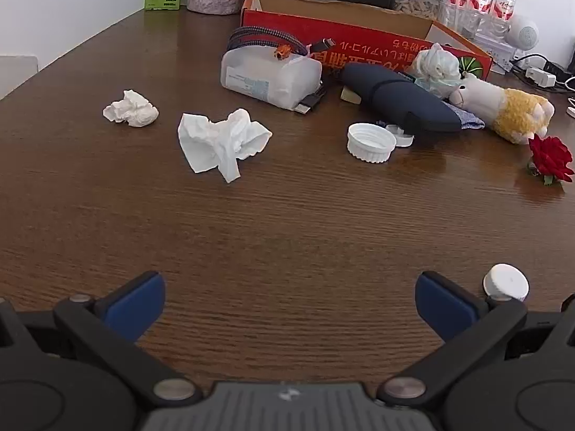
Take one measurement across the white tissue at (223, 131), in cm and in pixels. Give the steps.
Actual span: about 5.7 cm
Opposite edges: (192, 168), (242, 109)
Span in the image = sqrt((242 - 192)^2 + (168 - 109)^2) = 77 px
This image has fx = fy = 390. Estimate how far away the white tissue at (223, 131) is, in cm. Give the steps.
Distance from the camera = focal length * actual span / span in the image = 390 * 5.7 / 77 = 28.9 cm
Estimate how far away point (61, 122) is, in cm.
29.6
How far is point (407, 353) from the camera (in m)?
0.170
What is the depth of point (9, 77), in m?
0.852
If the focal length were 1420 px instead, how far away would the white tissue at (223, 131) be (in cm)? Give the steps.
Distance from the camera = focal length * actual span / span in the image = 1420 * 5.7 / 77 = 105.1 cm
